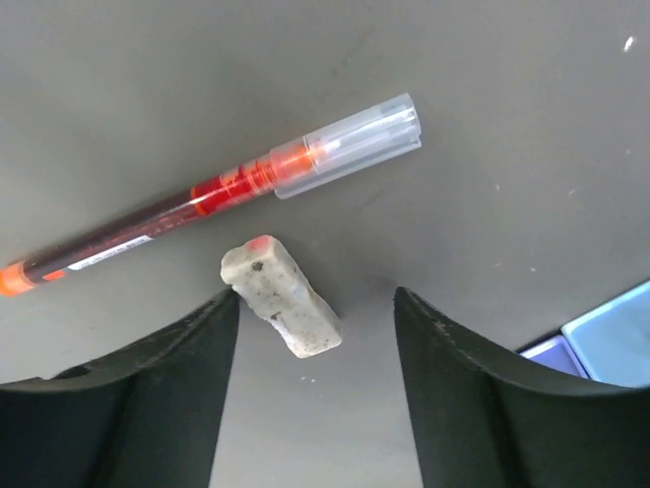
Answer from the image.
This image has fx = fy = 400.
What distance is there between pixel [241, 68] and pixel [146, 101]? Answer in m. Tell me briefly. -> 0.026m or so.
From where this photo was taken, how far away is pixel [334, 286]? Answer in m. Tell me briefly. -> Depth: 0.149m.
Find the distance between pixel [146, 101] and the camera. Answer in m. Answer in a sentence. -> The depth is 0.102m.
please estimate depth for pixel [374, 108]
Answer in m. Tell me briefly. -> Roughly 0.105m from the viewpoint.
